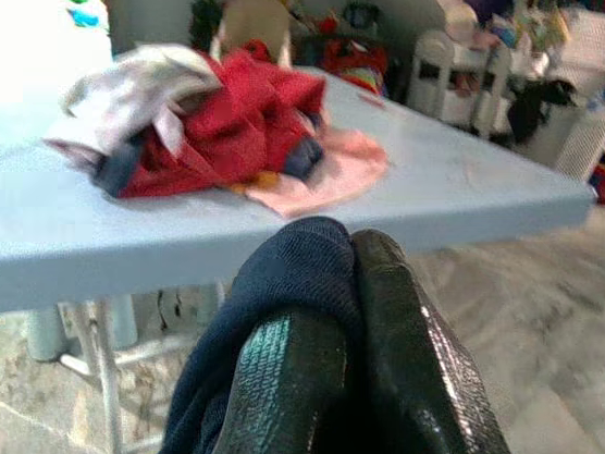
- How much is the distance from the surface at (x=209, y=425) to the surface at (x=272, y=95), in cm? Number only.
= 38.3
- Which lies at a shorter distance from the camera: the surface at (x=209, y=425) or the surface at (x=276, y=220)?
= surface at (x=209, y=425)
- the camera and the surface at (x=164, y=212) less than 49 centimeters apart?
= yes
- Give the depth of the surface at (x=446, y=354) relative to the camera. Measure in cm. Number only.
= 6.0
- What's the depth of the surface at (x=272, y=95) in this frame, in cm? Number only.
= 42.3
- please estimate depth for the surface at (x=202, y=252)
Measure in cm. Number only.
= 31.3
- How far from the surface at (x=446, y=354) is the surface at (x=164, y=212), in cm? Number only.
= 30.1
